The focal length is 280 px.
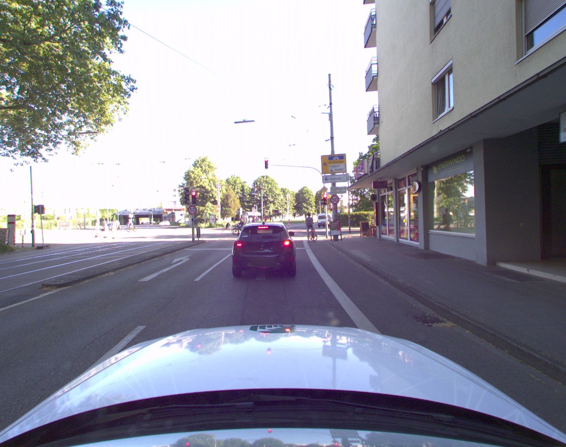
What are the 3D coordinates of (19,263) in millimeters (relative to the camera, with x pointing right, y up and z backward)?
(-10382, -1532, -10449)

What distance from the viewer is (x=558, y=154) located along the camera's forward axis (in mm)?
7393

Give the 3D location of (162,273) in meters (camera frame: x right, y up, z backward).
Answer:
(-3.46, -1.40, -7.83)

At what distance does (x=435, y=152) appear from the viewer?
28.6 ft

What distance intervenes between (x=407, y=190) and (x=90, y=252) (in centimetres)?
1560

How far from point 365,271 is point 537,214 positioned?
4334 millimetres

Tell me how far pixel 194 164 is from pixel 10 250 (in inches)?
1853

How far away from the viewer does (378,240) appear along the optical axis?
1508 cm

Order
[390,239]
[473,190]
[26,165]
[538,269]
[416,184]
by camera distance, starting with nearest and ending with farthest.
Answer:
[538,269]
[473,190]
[416,184]
[390,239]
[26,165]

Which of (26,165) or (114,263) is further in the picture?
(26,165)

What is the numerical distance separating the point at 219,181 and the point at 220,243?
46189 millimetres

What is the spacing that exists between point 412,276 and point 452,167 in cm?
441

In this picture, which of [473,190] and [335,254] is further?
[335,254]

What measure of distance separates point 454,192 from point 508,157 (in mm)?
2844

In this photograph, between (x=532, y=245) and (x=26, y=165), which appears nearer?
(x=532, y=245)

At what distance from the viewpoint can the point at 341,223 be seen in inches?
1465

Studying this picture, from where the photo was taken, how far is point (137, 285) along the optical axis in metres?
6.32

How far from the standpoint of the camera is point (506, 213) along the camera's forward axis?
24.0 feet

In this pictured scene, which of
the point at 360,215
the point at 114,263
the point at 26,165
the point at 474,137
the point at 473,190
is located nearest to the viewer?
the point at 474,137

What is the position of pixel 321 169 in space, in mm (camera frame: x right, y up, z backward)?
(2405, 3392, -17718)

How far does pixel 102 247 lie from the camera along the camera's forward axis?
1673 centimetres

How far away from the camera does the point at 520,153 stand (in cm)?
725

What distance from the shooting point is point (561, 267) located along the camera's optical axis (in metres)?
6.14
